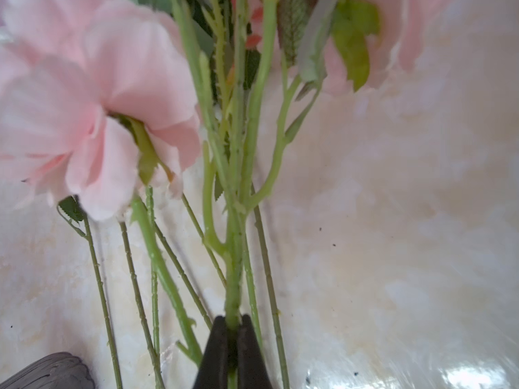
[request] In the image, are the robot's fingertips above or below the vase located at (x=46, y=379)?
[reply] above
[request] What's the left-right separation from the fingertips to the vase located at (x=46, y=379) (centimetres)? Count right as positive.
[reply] -17.4
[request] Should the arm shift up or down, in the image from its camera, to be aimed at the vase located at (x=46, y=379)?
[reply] down
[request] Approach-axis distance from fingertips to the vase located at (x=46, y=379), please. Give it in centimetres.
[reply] 6.3
